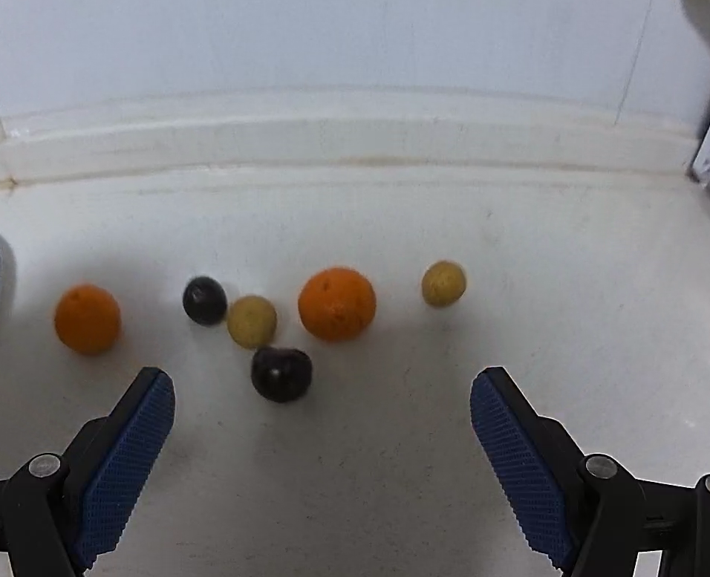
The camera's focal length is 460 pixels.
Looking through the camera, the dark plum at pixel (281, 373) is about 21.4 centimetres away.
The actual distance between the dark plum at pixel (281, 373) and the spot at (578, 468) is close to 15.9 centimetres.
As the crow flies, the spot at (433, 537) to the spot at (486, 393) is 11.6 centimetres.
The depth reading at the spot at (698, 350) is 26.1 centimetres.
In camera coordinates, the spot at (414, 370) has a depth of 24.8 centimetres.
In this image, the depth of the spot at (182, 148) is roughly 34.5 centimetres.
